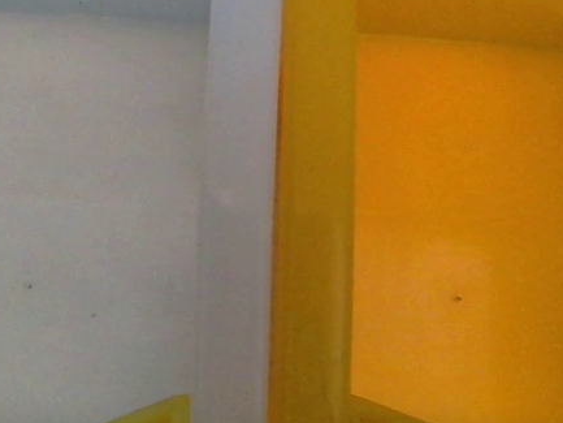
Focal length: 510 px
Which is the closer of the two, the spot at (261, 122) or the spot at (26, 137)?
The spot at (261, 122).
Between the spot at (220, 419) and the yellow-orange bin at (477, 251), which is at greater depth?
The yellow-orange bin at (477, 251).
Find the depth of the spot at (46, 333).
135 millimetres.
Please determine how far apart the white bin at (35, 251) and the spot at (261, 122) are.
98 millimetres.
